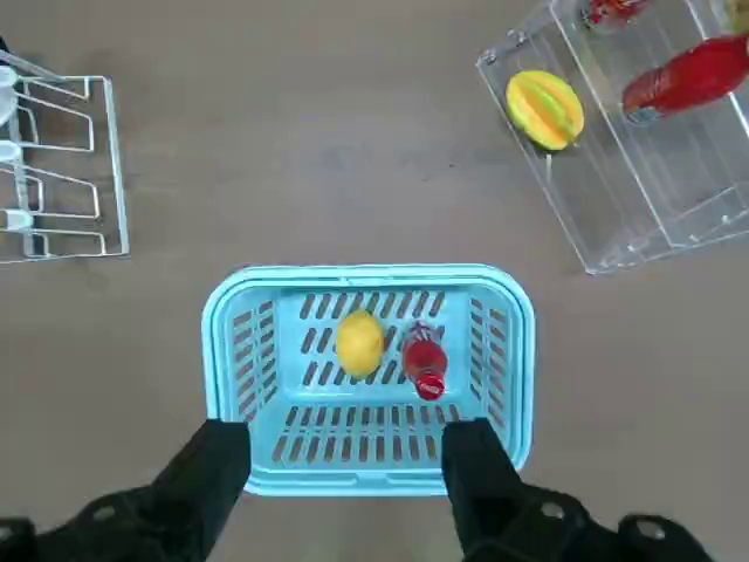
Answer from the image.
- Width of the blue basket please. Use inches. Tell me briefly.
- Roughly 9.1 inches.
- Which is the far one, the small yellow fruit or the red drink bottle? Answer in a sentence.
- That's the small yellow fruit.
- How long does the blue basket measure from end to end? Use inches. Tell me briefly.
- 12.8 inches, roughly.
